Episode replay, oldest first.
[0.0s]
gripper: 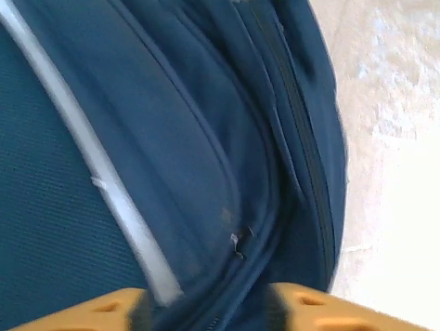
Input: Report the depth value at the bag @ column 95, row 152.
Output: 16.7 centimetres
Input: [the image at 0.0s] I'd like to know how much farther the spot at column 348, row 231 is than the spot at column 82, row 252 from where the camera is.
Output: 5.9 centimetres
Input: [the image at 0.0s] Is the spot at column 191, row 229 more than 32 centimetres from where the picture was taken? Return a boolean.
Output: false
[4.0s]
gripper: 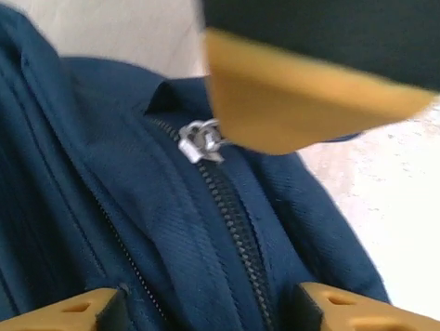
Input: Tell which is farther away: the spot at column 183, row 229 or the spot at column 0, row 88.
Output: the spot at column 0, row 88
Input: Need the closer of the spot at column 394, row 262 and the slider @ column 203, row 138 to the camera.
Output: the slider @ column 203, row 138
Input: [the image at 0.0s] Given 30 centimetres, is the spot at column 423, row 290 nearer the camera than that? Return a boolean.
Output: true
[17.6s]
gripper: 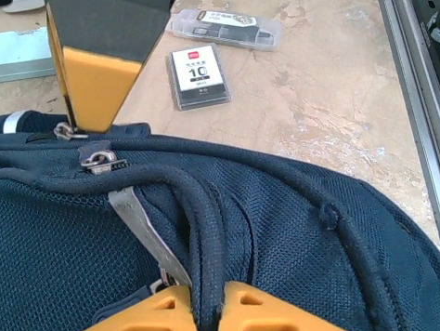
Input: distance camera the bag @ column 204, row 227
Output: 8.4 centimetres
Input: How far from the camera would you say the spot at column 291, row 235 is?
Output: 11.1 centimetres
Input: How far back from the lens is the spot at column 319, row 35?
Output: 43.8 centimetres
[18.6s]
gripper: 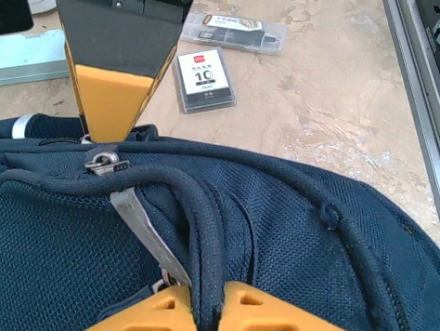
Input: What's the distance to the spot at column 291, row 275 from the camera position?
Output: 10.0 centimetres
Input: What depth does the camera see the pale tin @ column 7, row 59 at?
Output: 40.9 centimetres
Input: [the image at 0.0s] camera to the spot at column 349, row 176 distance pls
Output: 22.5 centimetres
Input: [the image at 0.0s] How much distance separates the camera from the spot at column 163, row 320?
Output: 14.6 centimetres
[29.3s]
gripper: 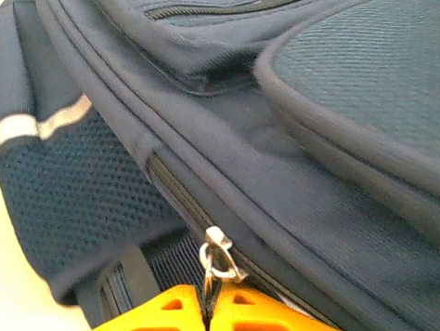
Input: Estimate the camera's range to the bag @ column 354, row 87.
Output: 8.0 centimetres
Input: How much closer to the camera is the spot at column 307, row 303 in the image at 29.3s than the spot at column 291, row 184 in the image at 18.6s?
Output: 3.8 centimetres
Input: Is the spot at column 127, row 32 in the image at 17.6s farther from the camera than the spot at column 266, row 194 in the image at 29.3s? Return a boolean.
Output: true
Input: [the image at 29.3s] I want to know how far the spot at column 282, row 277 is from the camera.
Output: 7.9 centimetres
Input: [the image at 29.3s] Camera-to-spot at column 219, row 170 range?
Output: 8.6 centimetres
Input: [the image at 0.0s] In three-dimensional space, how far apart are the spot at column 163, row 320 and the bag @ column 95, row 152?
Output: 8.0 centimetres
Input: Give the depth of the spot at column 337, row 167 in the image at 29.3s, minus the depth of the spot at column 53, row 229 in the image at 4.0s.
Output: -2.7 centimetres
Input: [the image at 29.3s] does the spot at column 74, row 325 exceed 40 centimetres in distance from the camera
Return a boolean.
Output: false
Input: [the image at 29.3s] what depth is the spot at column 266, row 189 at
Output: 8.0 centimetres
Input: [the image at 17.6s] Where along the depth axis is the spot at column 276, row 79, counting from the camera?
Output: 39.8 centimetres
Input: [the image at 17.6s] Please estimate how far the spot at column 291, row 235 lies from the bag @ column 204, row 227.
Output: 3.8 centimetres
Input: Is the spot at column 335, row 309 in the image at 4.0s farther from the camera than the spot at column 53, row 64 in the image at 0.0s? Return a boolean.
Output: false
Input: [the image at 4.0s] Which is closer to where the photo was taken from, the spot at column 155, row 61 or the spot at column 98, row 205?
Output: the spot at column 98, row 205
